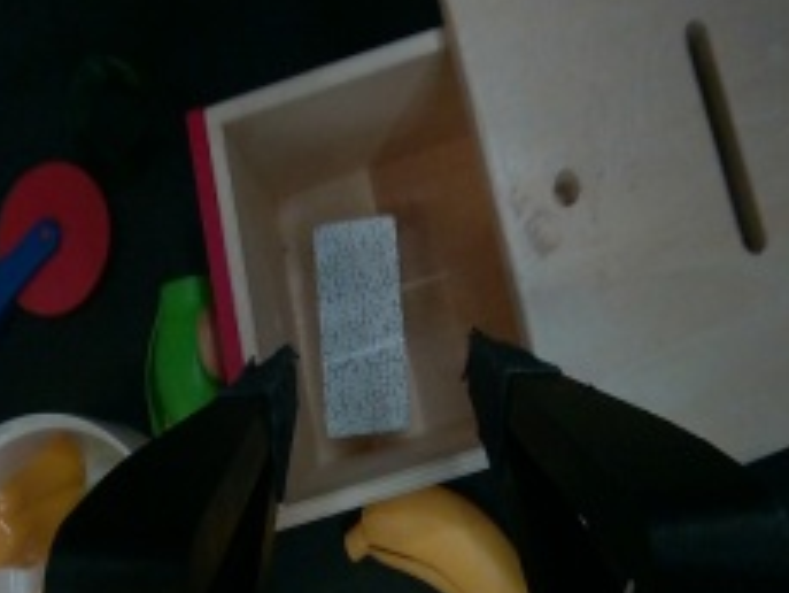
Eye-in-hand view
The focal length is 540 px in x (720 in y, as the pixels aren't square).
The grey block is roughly 35 millimeters across.
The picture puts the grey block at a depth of 242 millimeters.
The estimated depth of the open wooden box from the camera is 279 millimeters.
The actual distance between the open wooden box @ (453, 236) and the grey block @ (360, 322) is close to 69 millimeters.
